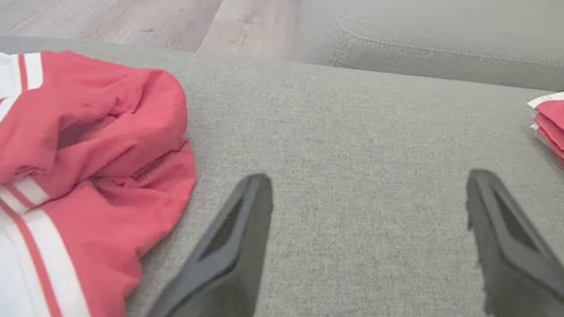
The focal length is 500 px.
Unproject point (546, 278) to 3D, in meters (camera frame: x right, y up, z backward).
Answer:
(0.039, -0.018, -0.070)

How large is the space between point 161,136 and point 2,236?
3.41 inches

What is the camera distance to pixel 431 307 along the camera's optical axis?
236 millimetres

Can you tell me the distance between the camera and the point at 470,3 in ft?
2.496

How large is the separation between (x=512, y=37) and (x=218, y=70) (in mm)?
474

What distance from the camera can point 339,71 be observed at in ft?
1.567

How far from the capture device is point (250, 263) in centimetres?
8.8

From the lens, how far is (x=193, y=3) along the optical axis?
168.4 centimetres

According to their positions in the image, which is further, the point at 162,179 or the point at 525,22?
the point at 525,22

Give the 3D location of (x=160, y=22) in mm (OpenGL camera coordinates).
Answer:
(-347, 400, -1525)

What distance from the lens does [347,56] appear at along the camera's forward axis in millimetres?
682

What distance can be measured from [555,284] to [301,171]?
24.8 centimetres

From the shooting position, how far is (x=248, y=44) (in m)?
1.447

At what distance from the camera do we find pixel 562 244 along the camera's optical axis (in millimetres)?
271

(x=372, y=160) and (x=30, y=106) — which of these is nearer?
(x=30, y=106)

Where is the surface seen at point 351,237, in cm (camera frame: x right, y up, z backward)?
(3.8, -4.3, -27.1)

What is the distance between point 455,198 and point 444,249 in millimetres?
47

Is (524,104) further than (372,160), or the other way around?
(524,104)

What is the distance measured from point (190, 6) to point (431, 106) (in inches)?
54.69

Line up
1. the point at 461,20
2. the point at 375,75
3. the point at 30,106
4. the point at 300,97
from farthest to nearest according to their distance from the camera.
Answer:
the point at 461,20 → the point at 375,75 → the point at 300,97 → the point at 30,106

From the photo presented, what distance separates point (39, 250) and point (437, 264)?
7.28 inches

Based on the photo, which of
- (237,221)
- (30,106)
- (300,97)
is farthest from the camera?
(300,97)

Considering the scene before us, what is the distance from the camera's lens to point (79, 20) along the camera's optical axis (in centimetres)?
147.1
